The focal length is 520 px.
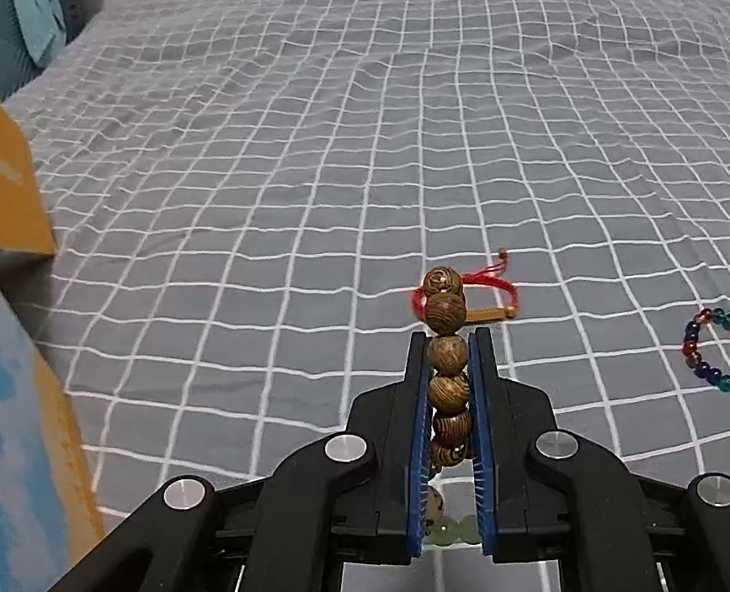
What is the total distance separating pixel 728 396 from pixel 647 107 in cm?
47.4

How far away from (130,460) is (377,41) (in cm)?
73.0

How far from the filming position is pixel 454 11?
2.662ft

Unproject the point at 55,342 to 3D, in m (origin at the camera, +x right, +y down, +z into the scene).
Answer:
(-0.235, 0.042, 0.340)

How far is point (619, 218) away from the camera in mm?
397

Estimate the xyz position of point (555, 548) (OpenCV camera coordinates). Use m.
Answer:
(0.025, 0.037, 0.064)

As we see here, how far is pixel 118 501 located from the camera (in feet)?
0.825

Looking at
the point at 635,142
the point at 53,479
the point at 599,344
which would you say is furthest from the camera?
the point at 635,142

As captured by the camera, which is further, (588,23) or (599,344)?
(588,23)

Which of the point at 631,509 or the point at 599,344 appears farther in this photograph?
the point at 599,344

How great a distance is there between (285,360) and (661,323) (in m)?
0.248

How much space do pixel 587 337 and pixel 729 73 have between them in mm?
692

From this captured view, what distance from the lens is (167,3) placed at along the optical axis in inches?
37.74

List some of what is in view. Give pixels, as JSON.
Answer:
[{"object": "brown wooden bead bracelet", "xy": [450, 355]}, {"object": "multicoloured bead bracelet", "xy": [722, 350]}]

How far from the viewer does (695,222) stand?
38.7 cm

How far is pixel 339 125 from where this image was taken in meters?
0.580

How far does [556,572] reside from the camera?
211 mm

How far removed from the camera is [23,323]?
355 mm
